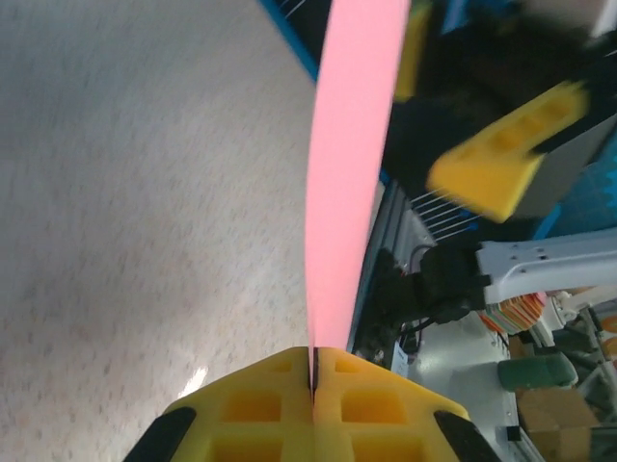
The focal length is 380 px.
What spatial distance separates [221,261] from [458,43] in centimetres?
25.5

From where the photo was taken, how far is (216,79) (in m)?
0.44

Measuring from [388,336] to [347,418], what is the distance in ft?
1.52

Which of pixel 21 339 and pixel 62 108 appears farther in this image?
pixel 62 108

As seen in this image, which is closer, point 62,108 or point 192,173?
point 62,108

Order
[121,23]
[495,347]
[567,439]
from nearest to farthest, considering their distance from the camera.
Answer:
[121,23] → [495,347] → [567,439]

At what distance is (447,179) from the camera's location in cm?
16.1

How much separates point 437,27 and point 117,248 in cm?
26.1

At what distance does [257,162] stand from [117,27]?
0.623 ft

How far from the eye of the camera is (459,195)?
16.3cm

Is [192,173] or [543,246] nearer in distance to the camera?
[192,173]

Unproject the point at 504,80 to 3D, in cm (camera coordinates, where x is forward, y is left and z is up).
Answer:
(20.0, -10.6, 8.1)

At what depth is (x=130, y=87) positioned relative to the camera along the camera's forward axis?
13.37 inches

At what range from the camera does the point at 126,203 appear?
296mm

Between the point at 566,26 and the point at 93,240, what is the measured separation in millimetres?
310

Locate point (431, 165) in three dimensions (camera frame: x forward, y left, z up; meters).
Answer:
(0.734, -0.241, 0.128)

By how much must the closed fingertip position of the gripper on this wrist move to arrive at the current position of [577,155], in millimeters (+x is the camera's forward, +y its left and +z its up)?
(58, -108, 65)

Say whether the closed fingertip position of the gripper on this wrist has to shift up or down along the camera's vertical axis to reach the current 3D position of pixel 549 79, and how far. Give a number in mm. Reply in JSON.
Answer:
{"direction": "up", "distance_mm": 106}

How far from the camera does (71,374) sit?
0.23 m

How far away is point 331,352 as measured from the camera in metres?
0.08

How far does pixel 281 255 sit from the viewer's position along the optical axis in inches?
16.43

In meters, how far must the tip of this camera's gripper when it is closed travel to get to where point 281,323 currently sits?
0.29

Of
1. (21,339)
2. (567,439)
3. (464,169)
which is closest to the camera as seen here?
(464,169)

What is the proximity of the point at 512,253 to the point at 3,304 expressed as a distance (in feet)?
1.53

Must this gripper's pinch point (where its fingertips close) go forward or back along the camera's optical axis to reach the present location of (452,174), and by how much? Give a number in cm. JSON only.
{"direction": "forward", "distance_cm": 6.5}

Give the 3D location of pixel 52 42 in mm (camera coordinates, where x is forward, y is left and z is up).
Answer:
(296, 204, 150)

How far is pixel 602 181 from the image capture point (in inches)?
24.40
